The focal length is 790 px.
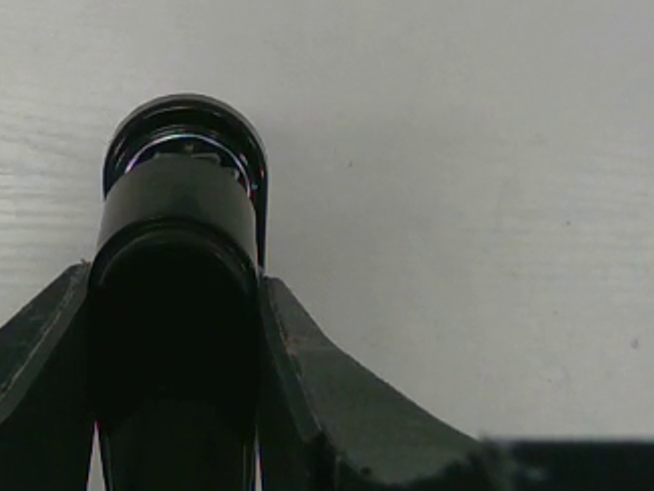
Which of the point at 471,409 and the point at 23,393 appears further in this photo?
the point at 471,409

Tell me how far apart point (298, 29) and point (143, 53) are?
0.05m

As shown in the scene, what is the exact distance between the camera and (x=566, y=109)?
0.854ft

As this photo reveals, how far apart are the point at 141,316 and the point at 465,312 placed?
14.8 centimetres

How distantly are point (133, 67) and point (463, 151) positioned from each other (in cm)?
10.4

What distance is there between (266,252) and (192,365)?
11.2cm

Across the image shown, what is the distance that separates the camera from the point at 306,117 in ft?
0.79

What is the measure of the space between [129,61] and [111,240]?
0.12 m

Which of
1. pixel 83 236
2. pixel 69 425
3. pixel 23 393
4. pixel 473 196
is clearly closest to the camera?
pixel 23 393

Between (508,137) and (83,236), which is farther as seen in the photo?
(508,137)

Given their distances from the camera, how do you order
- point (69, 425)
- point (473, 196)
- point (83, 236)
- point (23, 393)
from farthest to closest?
point (473, 196) → point (83, 236) → point (69, 425) → point (23, 393)

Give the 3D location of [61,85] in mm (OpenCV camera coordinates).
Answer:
(-77, -47, 221)

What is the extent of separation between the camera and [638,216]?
268mm

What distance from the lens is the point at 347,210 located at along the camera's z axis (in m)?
0.24

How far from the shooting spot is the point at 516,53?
25.5 centimetres

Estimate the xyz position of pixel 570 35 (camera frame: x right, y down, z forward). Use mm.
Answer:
(76, -67, 260)

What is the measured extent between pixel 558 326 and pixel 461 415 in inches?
1.63

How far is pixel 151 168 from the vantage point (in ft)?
0.49

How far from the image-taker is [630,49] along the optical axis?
26.5 centimetres

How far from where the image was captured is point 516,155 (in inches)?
10.11

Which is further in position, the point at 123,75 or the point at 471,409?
the point at 471,409

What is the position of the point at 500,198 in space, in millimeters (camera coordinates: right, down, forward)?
(53, -15, 256)

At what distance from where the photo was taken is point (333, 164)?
0.795 ft
